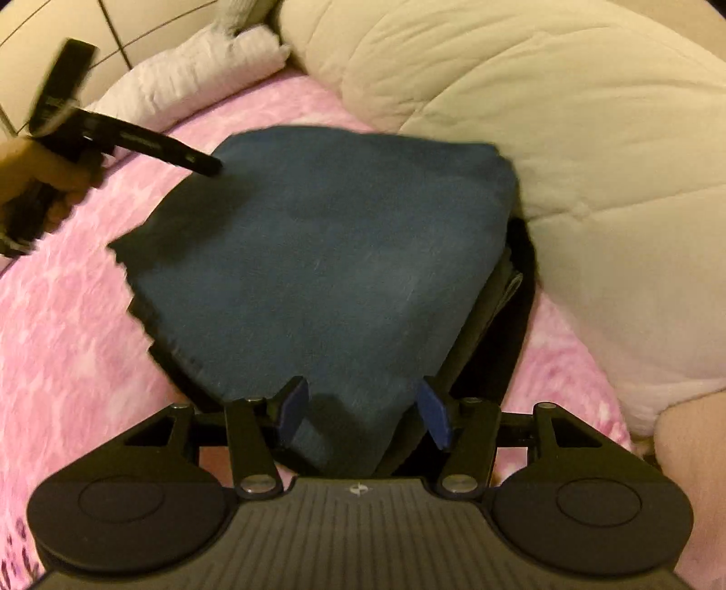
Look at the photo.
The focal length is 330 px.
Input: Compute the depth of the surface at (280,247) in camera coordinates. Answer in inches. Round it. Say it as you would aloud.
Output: Ten inches.
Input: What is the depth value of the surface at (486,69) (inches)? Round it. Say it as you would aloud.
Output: Eleven inches.
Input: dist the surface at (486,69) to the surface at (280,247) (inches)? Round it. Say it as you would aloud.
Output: Eleven inches.
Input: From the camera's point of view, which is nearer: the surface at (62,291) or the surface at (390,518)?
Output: The surface at (390,518).
